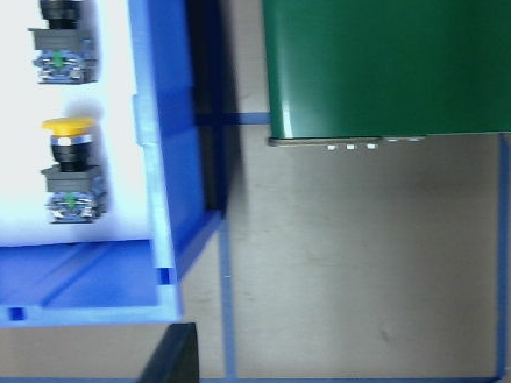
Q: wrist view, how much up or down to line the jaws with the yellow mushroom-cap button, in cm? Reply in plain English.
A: A correction of 4.0 cm up.
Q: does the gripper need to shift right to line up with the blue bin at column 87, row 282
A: no
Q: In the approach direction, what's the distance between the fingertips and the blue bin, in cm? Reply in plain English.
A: The blue bin: 19.8 cm.
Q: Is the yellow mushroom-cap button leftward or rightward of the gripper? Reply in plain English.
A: Left, I think.
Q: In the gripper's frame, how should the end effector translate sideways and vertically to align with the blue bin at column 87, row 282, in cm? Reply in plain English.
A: You'd move 17.5 cm left and 6.2 cm down.
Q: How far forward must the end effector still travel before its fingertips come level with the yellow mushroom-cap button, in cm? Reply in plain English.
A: Approx. 24.4 cm.
